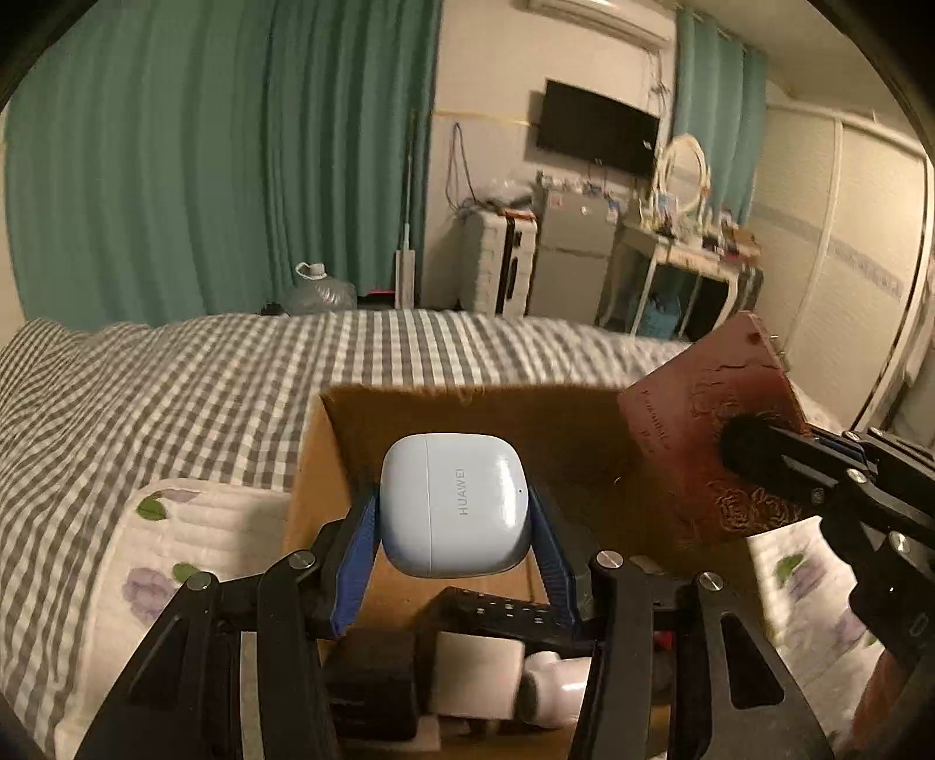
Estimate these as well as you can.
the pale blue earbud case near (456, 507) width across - 0.045 m
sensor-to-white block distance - 0.149 m
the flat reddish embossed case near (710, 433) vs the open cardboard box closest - the flat reddish embossed case
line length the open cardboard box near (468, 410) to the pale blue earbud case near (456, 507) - 0.096 m
